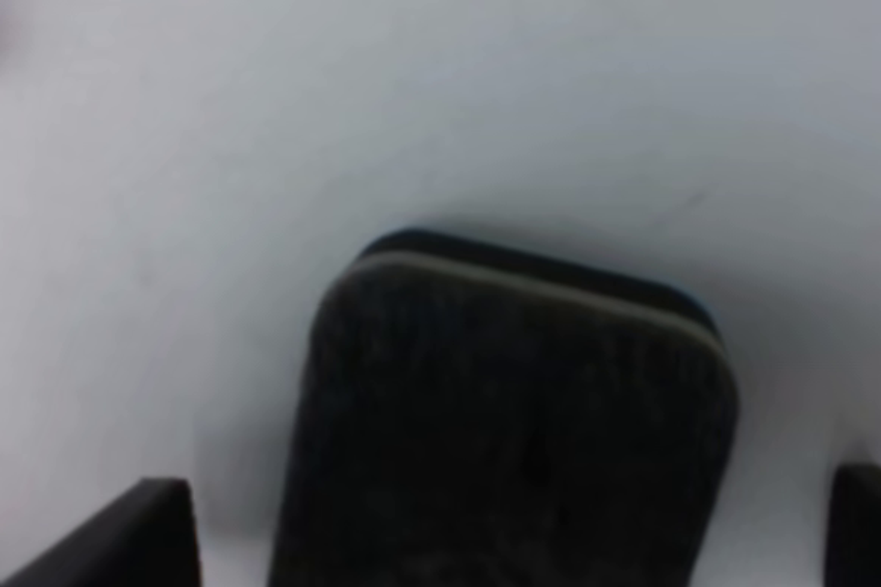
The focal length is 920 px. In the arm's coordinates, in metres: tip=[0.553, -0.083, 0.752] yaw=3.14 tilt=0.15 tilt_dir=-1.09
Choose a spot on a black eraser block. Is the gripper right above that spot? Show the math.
Black eraser block: pixel (507, 447)
Where the gripper would land: (507, 514)
Offset right in the picture ≈ 0.000 m
Offset up in the picture ≈ 0.012 m
Picture right, in the arm's axes = (cos(yaw), sin(yaw)) = (cos(3.14), sin(3.14)) = (-1.000, 0.002)
Picture up, in the arm's axes = (-sin(yaw), cos(yaw)) = (-0.002, -1.000)
Move = offset right · picture right + offset up · picture up = 0.000 · (-1.000, 0.002) + 0.012 · (-0.002, -1.000) = (0.000, -0.012) m
Target = tip + move = (0.553, -0.083) + (0.000, -0.012) = (0.553, -0.095) m
Distance to move = √(0.000² + (-0.012)²) = 0.012 m
Lined up (within 0.02 m)? 0.012 < 0.02, so yes
